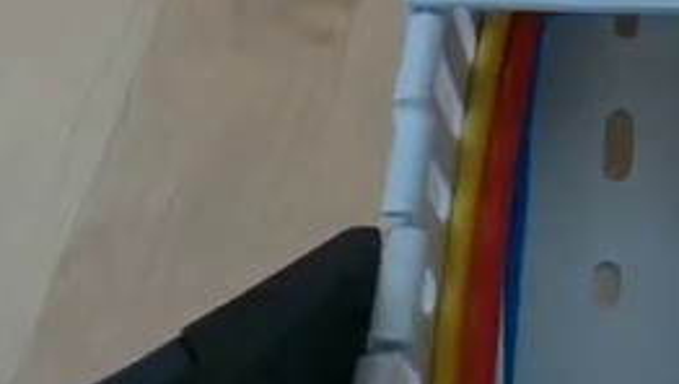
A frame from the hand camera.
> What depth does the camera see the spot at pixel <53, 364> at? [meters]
0.154 m
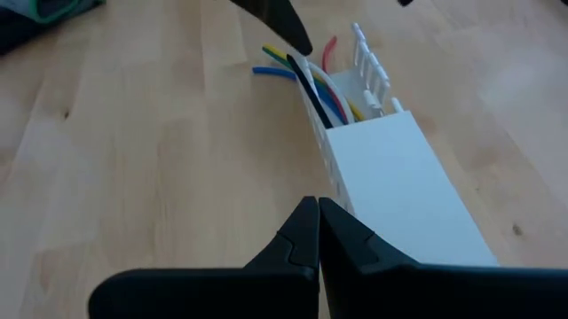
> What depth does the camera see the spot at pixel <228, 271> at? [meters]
0.036 m
